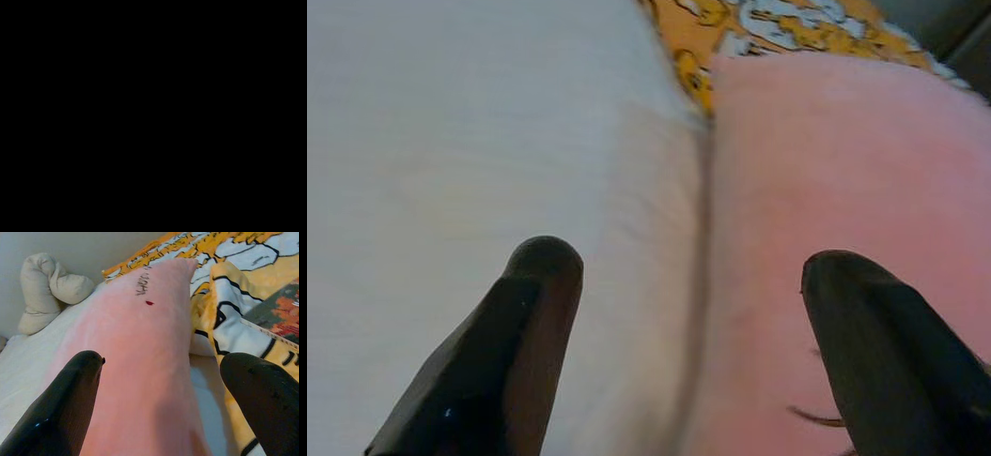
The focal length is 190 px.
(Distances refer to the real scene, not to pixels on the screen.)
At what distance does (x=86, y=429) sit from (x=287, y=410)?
0.245 feet

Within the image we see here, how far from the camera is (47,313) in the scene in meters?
1.01

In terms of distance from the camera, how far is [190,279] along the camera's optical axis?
12.32 inches

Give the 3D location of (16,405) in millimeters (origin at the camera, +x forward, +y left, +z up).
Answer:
(520, 360, -172)

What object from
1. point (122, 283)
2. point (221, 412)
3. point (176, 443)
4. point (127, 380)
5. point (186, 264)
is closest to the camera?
point (176, 443)

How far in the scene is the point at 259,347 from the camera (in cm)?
23.4

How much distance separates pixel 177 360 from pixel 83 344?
10.0 cm

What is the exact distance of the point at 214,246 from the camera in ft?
2.05

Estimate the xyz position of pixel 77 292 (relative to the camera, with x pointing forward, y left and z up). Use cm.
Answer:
(97.3, 36.4, 25.4)

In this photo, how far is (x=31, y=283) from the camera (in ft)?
3.09

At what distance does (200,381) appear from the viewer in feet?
0.85

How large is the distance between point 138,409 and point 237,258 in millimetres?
504

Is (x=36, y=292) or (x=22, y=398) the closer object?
(x=22, y=398)

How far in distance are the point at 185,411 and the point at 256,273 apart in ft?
1.22

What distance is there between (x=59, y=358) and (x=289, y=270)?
0.41 m

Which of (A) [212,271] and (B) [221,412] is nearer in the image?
(B) [221,412]

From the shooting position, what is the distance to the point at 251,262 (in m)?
0.44

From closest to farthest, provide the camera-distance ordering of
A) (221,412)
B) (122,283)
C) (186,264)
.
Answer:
(221,412) → (122,283) → (186,264)

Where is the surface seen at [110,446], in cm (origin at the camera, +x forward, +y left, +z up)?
(12.7, 2.6, -6.9)

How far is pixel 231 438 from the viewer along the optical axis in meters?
0.19

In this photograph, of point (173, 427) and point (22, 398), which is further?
point (22, 398)

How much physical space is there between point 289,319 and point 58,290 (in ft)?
3.30

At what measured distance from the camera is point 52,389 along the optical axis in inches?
2.62
